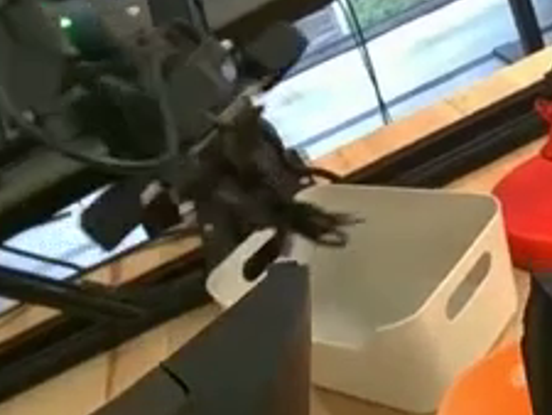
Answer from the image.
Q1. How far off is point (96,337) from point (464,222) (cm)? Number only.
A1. 36.2

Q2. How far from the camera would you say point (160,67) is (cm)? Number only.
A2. 50.0

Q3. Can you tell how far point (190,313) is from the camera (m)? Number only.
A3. 0.737

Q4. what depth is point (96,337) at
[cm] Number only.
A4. 74.3

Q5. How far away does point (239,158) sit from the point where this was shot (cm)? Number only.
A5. 52.2

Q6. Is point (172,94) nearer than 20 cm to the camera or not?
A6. No

